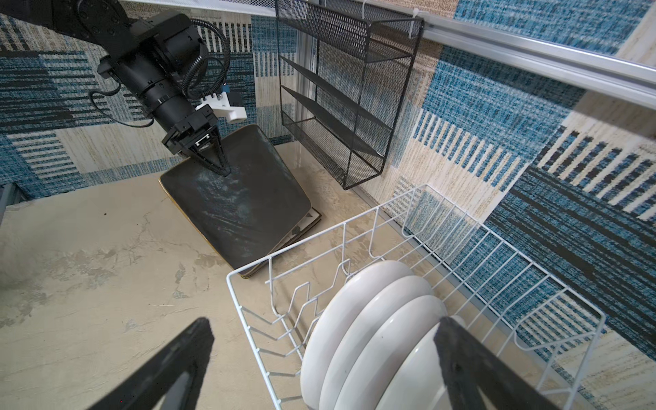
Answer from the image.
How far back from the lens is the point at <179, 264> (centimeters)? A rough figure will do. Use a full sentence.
The point at <179, 264> has a depth from the camera of 43 cm.
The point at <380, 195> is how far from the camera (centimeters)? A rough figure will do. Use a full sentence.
Measured from the camera, the point at <380, 195> is 64 cm away.
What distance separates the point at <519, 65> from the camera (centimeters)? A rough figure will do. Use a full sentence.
The point at <519, 65> has a depth from the camera of 30 cm.
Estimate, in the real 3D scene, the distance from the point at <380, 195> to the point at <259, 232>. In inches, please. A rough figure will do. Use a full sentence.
From the point at <380, 195> to the point at <259, 232> it is 14 in.
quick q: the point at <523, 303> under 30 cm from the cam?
No.
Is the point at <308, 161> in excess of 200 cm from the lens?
No.
